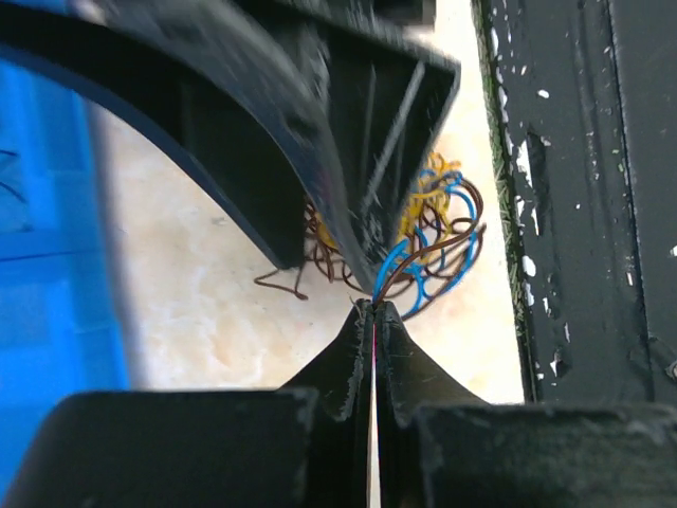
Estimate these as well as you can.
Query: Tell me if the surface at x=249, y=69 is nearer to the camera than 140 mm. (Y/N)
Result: Y.
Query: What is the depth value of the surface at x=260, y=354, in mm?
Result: 285 mm.
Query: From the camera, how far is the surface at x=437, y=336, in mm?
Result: 265 mm.
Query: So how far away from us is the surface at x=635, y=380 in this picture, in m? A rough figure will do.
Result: 0.24 m.
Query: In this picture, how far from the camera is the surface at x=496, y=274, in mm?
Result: 256 mm.
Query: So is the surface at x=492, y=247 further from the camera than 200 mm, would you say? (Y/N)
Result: Y.
